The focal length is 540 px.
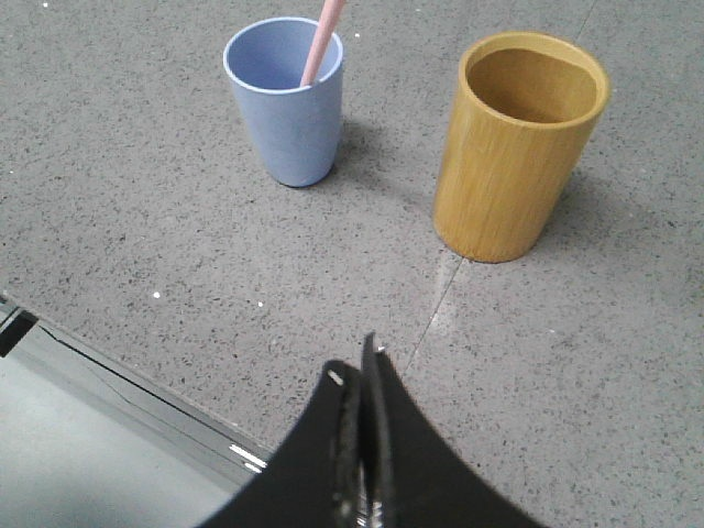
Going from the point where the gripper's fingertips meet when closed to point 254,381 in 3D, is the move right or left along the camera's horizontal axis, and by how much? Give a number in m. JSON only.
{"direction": "left", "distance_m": 0.062}

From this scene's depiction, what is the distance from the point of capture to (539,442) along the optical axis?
0.32 meters

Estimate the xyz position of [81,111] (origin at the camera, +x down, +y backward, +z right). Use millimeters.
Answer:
(-124, -485, -237)

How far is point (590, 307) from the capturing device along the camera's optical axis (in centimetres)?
36.7

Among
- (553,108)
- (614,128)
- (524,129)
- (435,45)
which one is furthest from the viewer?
(435,45)

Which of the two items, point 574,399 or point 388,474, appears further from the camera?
point 574,399

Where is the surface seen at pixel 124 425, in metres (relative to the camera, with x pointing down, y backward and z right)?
(0.390, -1.224, -0.501)

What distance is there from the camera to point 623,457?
1.029ft

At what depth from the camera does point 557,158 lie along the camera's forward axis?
0.977 ft

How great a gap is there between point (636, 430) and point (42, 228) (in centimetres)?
43.0

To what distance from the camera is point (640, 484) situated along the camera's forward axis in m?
0.30

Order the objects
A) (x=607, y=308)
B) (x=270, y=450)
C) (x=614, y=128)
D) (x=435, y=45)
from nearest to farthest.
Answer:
(x=270, y=450)
(x=607, y=308)
(x=614, y=128)
(x=435, y=45)

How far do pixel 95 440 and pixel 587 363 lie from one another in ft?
3.84

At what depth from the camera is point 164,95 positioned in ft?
1.62

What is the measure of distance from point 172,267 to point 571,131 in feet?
0.91

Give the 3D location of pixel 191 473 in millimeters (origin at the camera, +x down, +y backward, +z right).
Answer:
(473, -1162, -333)

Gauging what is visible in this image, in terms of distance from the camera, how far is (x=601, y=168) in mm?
435

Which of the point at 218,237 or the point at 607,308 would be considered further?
the point at 218,237

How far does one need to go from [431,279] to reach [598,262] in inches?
4.71

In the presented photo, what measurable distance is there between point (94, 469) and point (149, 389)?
3.265 ft

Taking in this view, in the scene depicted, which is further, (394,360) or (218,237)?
(218,237)

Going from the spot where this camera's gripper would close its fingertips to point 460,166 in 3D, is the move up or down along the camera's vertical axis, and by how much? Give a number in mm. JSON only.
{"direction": "up", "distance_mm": 84}

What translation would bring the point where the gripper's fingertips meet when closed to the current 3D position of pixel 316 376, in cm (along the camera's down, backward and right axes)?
(4.8, -22.8, -2.4)

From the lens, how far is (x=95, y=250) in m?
0.40

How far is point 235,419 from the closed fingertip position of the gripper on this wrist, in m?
0.24

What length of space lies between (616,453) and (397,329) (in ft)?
0.48

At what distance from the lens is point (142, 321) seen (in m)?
0.37
